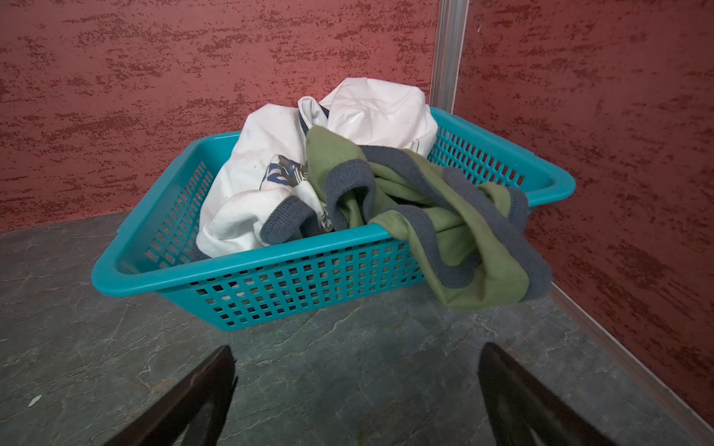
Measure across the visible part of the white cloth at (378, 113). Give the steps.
Real size ≈ 18.2 cm
Opposite edges: (299, 99), (437, 124)
Size in the image = √((437 - 299)² + (124 - 99)²) = 140 px
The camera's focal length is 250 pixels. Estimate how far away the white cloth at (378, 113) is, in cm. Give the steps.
Depth = focal length × real size / size in the image = 250 × 18.2 / 140 = 32.5 cm
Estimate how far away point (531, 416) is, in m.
0.064
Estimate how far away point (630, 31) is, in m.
0.203
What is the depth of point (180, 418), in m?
0.070
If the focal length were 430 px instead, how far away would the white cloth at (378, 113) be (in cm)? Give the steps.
Depth = focal length × real size / size in the image = 430 × 18.2 / 140 = 55.9 cm
